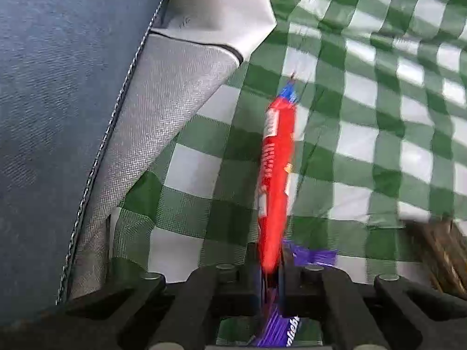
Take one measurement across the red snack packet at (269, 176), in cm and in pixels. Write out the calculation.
Physical span ≈ 1.4 cm
Edge pixels: (259, 175), (288, 178)
Apparent span = √((288 − 259)² + (178 − 175)²) = 29 px
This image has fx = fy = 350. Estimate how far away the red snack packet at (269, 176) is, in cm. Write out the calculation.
Distance = focal length × physical span ÷ apparent span = 350 × 1.4 ÷ 29 = 16.9 cm
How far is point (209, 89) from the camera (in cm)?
21.5
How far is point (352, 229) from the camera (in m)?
0.239
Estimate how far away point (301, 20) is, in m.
0.324
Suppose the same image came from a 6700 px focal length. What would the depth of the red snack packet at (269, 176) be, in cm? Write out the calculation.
Distance = focal length × physical span ÷ apparent span = 6700 × 1.4 ÷ 29 = 323.4 cm
